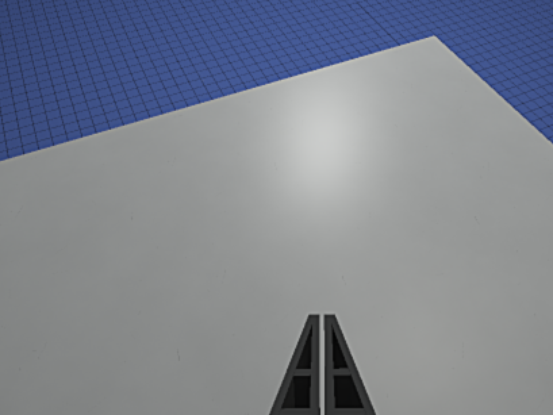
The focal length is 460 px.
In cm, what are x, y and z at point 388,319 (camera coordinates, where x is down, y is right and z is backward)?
(10.1, 10.2, -40.2)

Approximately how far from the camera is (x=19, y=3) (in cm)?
203.2

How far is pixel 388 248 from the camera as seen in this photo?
447 millimetres

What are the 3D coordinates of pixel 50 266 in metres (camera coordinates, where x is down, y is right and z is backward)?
(0.056, -0.211, -0.454)

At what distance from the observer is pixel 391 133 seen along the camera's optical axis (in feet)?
1.783

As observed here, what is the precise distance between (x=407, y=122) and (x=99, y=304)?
15.55 inches

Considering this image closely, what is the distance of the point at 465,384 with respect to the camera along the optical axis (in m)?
0.364

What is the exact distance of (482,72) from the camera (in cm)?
168.3

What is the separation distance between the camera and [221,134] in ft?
1.812

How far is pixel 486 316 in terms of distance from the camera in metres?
0.398

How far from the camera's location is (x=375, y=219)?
46.9 cm

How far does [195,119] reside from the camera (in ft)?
1.867

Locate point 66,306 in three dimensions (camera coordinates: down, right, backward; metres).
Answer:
(0.089, -0.186, -0.428)
